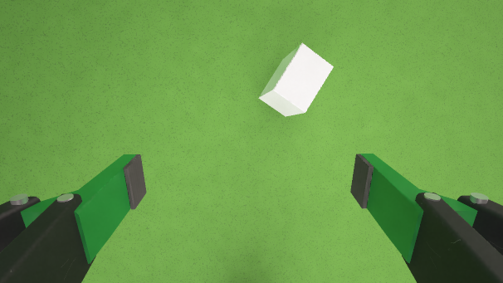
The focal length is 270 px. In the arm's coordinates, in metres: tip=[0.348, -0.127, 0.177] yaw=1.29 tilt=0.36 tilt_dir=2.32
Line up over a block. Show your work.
Block: at (296, 81)
Spot straight below the gripper: (221, 153)
Offset right in the image ≈ 0.057 m
Offset up in the image ≈ 0.062 m
Image right, in the arm's axes = (cos(yaw), sin(yaw)) = (cos(1.29), sin(1.29)) = (0.277, 0.961)
Image up, in the arm's axes = (-sin(yaw), cos(yaw)) = (-0.961, 0.277)
Move = offset right × image right + offset up × image up = 0.057 × (0.277, 0.961) + 0.062 × (-0.961, 0.277) = (-0.044, 0.072) m
Goal = tip + move = (0.348, -0.127) + (-0.044, 0.072) = (0.304, -0.055) m
Distance to move = √((-0.044)² + 0.072²) = 0.084 m
Already lined up (within 0.02 m)? 0.084 ≥ 0.02, so no
